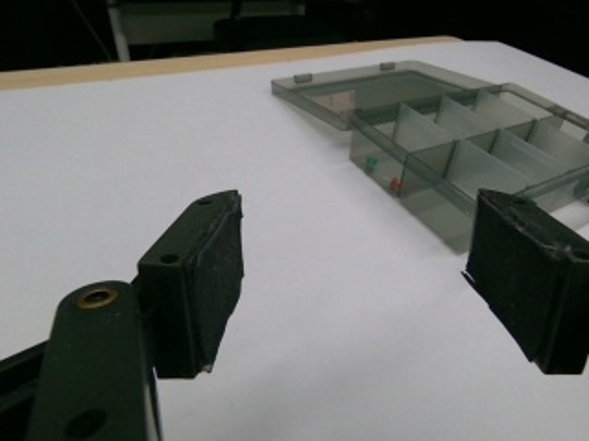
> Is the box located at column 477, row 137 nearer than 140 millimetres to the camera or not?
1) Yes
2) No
2
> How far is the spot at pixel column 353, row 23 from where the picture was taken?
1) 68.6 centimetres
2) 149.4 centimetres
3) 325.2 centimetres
2
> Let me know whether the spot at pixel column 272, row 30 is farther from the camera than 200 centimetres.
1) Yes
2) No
2
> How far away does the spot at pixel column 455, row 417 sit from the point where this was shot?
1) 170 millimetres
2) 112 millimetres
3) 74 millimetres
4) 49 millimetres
1
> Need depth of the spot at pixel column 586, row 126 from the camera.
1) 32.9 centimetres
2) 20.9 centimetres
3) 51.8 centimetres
1
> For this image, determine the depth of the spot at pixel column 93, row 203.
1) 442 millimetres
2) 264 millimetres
2
